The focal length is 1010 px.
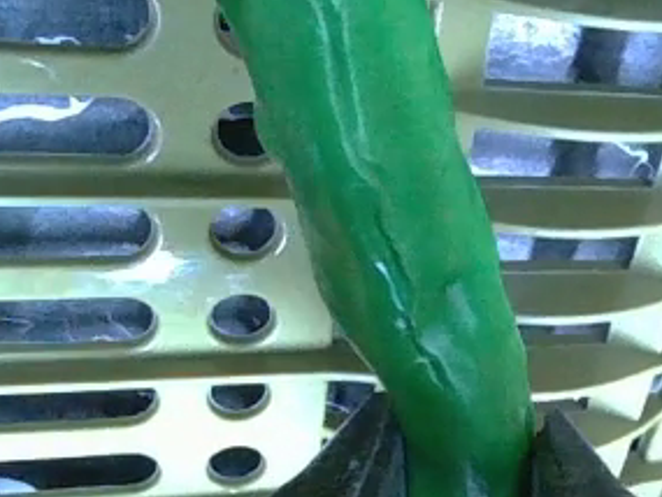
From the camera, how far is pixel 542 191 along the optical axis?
0.493 feet

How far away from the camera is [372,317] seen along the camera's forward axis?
0.375 ft

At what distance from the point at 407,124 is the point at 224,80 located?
0.039 m

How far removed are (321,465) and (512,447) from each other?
0.080 feet

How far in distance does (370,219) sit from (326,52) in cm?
1.9

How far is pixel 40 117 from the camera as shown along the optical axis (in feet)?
0.455

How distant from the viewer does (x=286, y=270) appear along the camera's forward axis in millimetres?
154

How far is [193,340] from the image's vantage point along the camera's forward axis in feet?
0.520

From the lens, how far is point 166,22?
13.0 centimetres

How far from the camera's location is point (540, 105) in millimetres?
141

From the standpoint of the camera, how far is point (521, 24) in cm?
13.7

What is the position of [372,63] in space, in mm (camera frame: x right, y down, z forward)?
(5, -18, 100)

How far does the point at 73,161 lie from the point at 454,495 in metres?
0.067

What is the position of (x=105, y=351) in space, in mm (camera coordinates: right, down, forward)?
(-33, 16, 157)

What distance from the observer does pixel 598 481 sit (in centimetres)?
10.6

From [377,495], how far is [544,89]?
0.217 feet

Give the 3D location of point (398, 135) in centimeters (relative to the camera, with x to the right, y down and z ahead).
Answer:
(0.7, -1.1, 10.4)

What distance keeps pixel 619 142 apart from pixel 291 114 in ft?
0.189
